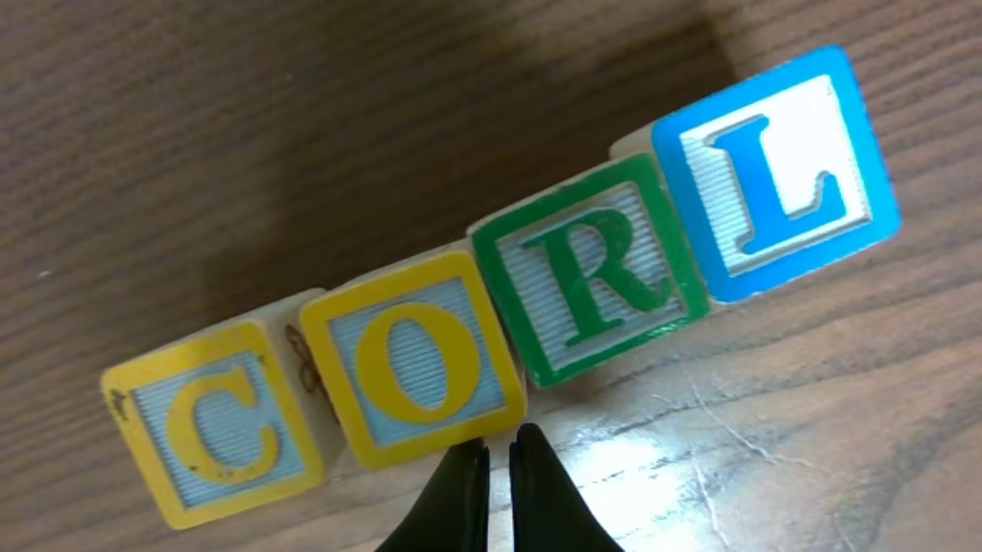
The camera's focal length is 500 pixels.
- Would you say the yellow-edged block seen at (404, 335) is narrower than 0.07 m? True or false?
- true
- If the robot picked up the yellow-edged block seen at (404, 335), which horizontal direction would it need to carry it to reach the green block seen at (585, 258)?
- right
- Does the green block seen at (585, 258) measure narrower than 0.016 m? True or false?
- false
